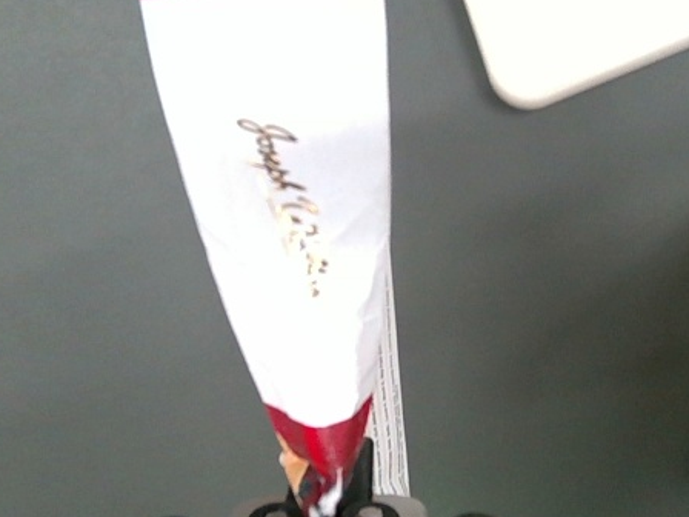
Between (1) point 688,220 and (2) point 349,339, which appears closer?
(2) point 349,339

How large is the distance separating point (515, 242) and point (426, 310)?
0.307 feet

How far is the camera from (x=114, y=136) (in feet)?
1.51

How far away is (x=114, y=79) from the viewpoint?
44.9cm

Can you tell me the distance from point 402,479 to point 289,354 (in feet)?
1.56

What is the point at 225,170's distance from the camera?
0.10m

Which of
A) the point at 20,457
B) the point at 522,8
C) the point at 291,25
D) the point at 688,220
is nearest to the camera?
the point at 291,25

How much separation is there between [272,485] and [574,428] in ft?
0.93

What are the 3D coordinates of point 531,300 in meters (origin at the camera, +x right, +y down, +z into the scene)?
(0.161, 0.037, 0.505)

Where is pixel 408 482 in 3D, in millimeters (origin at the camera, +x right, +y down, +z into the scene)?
(60, 209, 548)

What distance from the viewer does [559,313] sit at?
0.51 meters

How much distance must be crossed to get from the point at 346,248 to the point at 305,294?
11 mm

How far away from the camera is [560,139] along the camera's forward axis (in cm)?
46.8

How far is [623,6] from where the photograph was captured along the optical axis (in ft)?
1.44

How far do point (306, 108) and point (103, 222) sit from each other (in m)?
0.42

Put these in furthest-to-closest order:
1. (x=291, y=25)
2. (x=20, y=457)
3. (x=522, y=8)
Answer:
(x=20, y=457) → (x=522, y=8) → (x=291, y=25)

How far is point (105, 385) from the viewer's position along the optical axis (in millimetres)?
516

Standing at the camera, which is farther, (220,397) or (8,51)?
(220,397)

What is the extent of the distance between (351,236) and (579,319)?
1.493ft

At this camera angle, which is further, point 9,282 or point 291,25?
point 9,282

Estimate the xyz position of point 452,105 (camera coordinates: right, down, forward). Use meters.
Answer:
(0.084, -0.118, 0.459)

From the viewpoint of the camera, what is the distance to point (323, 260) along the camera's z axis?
4.23 inches

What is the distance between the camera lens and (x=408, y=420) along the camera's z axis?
0.53 metres
